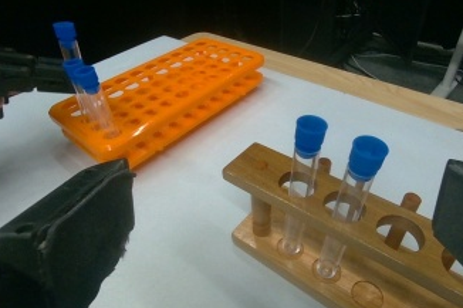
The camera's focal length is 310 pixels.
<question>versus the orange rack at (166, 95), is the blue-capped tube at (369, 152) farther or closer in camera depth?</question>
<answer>closer</answer>
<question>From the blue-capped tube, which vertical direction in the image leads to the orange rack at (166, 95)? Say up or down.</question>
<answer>up</answer>
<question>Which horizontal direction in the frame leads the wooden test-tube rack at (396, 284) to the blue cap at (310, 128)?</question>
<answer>left</answer>
